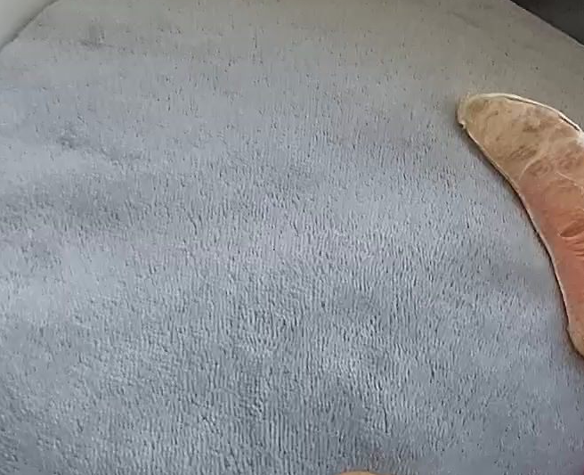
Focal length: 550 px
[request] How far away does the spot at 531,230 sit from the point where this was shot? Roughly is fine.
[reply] About 7 in
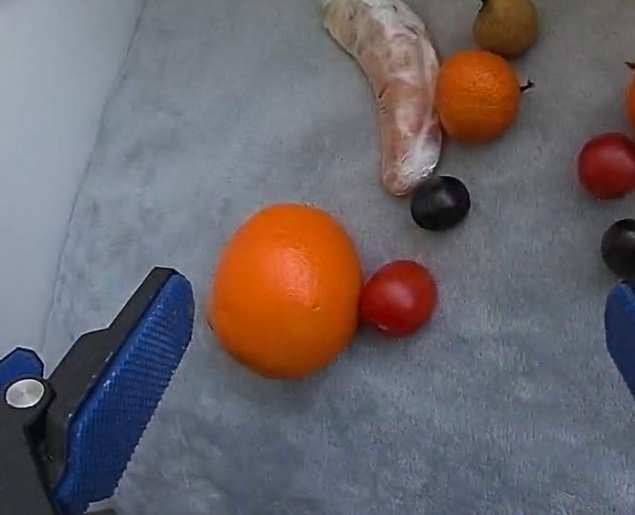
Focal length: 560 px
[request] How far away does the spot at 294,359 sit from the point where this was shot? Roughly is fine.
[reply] About 10 in
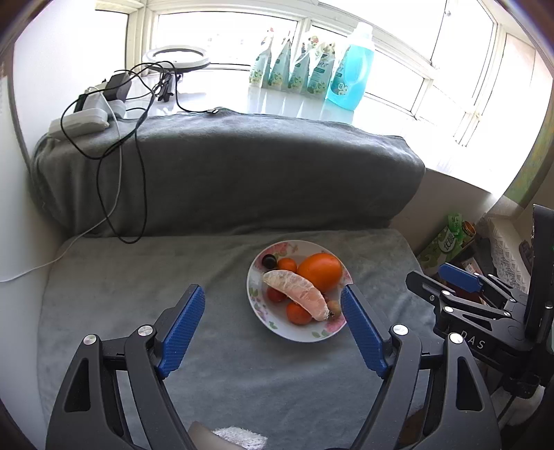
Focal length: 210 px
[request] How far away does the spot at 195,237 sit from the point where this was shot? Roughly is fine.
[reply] About 15 in
